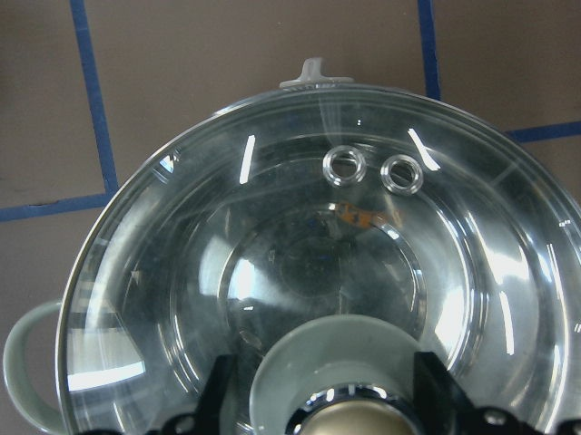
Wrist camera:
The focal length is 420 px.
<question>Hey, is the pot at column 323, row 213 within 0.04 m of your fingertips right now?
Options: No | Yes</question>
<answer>No</answer>
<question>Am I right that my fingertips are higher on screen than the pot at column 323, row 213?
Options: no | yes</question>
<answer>no</answer>
